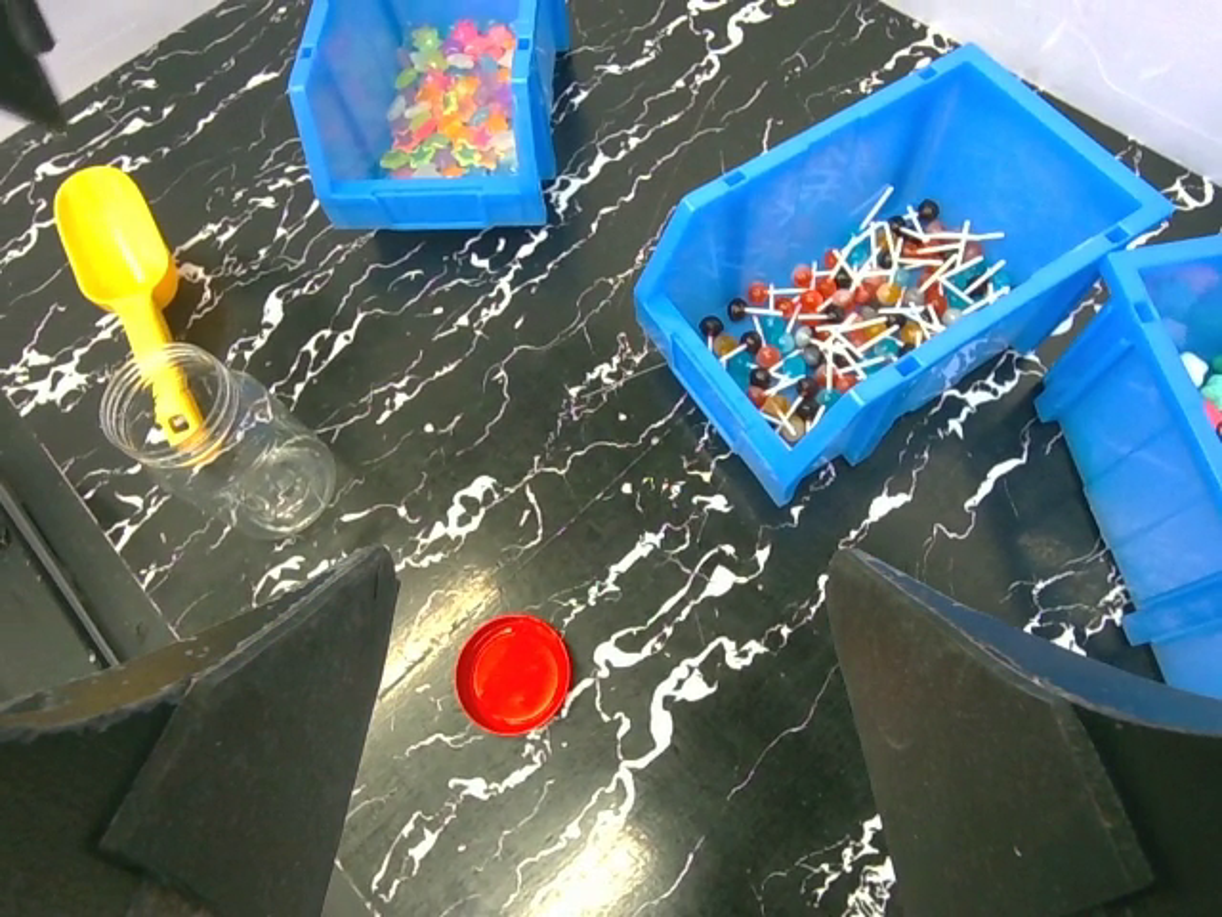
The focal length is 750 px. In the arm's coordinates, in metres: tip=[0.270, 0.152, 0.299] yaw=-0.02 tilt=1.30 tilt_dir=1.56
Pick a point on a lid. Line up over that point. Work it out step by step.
Lid: at (510, 673)
Where the gripper would land: (648, 719)
Gap right in the image ≈ -0.077 m
Gap up in the image ≈ 0.025 m
Image right, in the arm's axes = (cos(yaw), sin(yaw)) = (cos(-0.02), sin(-0.02)) = (1.000, -0.020)
Image up, in the arm's axes = (-sin(yaw), cos(yaw)) = (0.020, 1.000)
Move = gap right × image right + gap up × image up = -0.077 × (1.000, -0.020) + 0.025 × (0.020, 1.000) = (-0.076, 0.027) m
Target = tip + move = (0.270, 0.152) + (-0.076, 0.027) = (0.194, 0.179) m
Length of the move = √((-0.076)² + 0.027²) = 0.081 m
Lined up already (within 0.02 m)? 0.081 ≥ 0.02, so no
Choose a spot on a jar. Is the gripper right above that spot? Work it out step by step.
Jar: at (249, 467)
Where the gripper would land: (648, 719)
Gap right in the image ≈ -0.202 m
Gap up in the image ≈ 0.119 m
Image right, in the arm's axes = (cos(yaw), sin(yaw)) = (cos(-0.02), sin(-0.02)) = (1.000, -0.020)
Image up, in the arm's axes = (-sin(yaw), cos(yaw)) = (0.020, 1.000)
Move = gap right × image right + gap up × image up = -0.202 × (1.000, -0.020) + 0.119 × (0.020, 1.000) = (-0.200, 0.123) m
Target = tip + move = (0.270, 0.152) + (-0.200, 0.123) = (0.070, 0.275) m
Length of the move = √((-0.200)² + 0.123²) = 0.235 m
Lined up (within 0.02 m)? 0.235 ≥ 0.02, so no
